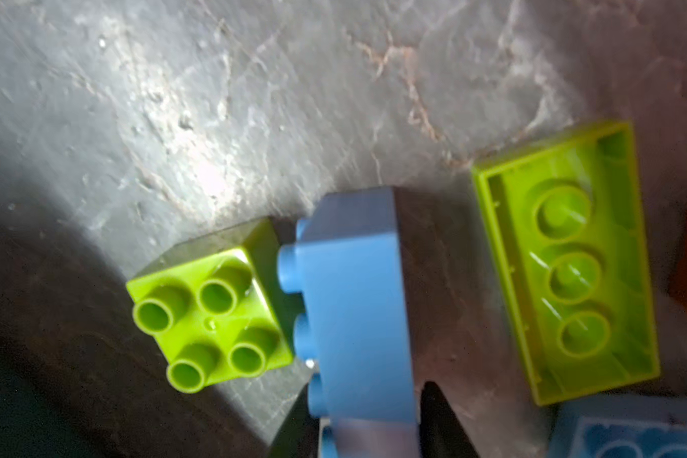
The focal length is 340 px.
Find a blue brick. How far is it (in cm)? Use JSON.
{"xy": [341, 263], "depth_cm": 6.3}
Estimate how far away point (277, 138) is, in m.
0.087
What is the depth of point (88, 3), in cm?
8.0
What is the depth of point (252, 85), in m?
0.084
